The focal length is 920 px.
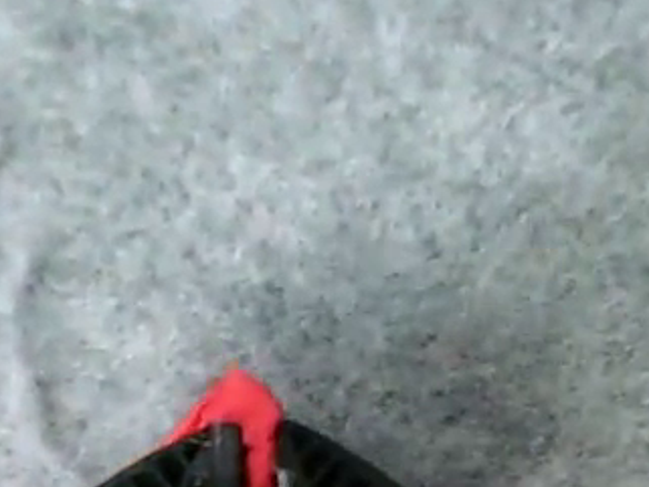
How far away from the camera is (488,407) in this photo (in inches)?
5.40

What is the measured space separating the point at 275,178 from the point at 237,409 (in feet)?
0.118

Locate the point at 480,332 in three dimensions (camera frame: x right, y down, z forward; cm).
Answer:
(2.3, 1.3, 13.4)

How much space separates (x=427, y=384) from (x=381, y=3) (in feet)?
0.180

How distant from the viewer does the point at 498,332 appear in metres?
0.134

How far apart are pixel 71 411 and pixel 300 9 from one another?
0.227 feet

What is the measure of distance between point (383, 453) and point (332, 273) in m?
0.030

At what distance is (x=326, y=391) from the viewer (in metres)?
0.137

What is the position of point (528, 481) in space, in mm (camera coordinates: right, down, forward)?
(31, 36, 140)

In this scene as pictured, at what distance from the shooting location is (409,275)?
0.133 meters

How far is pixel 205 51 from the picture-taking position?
4.96 inches

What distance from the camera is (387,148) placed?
0.424 feet

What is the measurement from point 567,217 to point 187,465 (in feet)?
0.204

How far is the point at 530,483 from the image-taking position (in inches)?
5.51

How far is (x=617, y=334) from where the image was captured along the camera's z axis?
0.135 m

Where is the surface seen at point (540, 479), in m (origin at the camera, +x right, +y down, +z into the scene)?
(0.033, 0.036, 0.140)

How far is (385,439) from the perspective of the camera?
13.8 centimetres
